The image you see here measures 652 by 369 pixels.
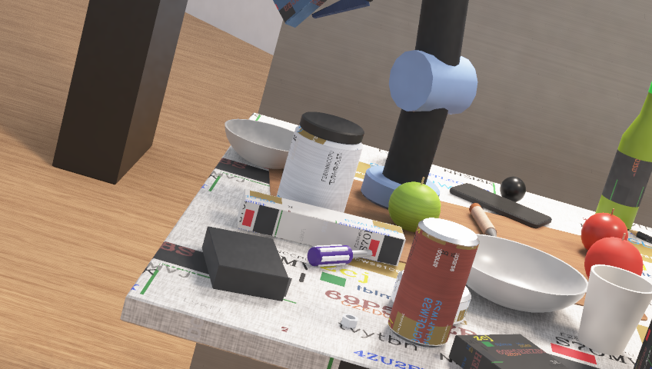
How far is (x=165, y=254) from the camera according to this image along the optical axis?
4.722ft

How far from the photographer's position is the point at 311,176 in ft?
5.356

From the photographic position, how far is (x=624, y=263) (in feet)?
5.592

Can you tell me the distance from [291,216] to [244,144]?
0.870 feet

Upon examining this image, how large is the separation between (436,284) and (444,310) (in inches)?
1.26

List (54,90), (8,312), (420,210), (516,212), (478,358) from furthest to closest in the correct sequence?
(54,90) → (8,312) → (516,212) → (420,210) → (478,358)

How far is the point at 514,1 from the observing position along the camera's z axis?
89.82 inches

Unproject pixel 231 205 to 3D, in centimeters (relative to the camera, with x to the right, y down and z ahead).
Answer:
(-11.7, 2.6, 166.1)

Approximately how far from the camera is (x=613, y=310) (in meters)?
1.498

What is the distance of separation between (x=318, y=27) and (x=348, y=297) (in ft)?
3.100

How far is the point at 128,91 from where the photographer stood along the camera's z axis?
3482 millimetres

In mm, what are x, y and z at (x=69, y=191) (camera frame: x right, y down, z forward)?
(-653, 17, 3412)

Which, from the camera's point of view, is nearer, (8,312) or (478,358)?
(478,358)

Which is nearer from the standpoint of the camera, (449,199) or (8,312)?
(449,199)

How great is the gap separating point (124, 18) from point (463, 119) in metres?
1.363

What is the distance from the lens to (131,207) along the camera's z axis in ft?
11.212

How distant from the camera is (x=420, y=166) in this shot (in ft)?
5.994
